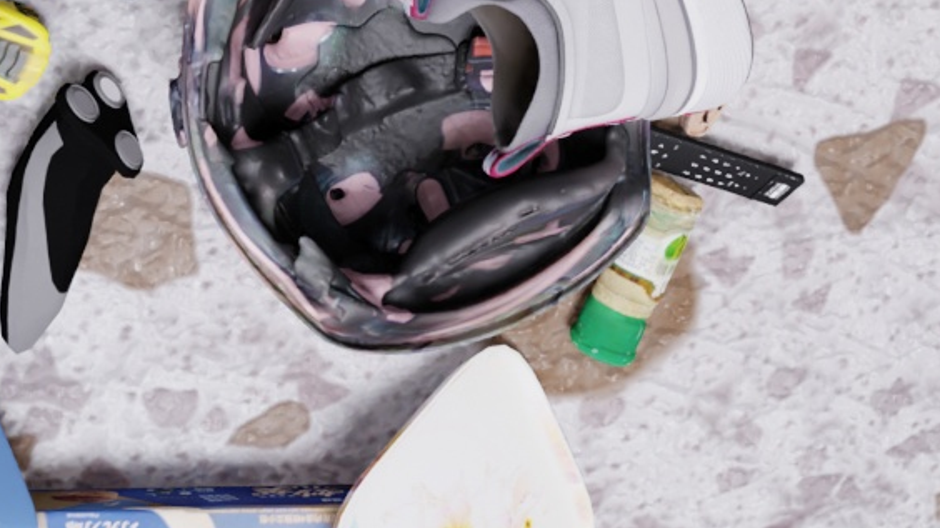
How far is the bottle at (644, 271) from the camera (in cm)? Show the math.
Opposite edges: (681, 182), (592, 360)
Physical size ≈ 11.6 cm
Size in the image = sqrt((681 - 592)^2 + (360 - 182)^2) = 199 px
Focal length ≈ 1530 px
Depth = focal length * physical size / size in the image = 1530 * 11.6 / 199 = 89.2 cm
